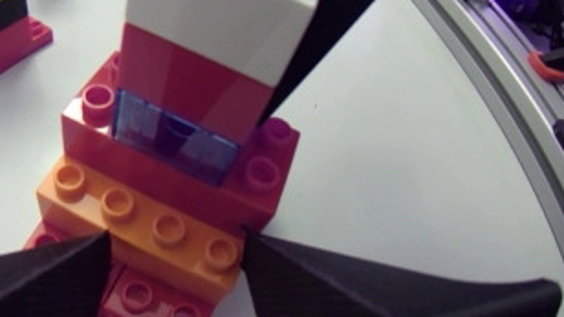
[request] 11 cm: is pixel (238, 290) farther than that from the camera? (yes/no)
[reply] yes
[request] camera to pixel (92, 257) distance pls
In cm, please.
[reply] around 11.0 cm
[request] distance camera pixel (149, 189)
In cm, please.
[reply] around 14.7 cm
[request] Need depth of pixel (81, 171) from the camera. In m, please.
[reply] around 0.140 m
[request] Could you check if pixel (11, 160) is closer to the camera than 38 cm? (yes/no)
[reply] yes
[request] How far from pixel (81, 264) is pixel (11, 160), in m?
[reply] around 0.107 m
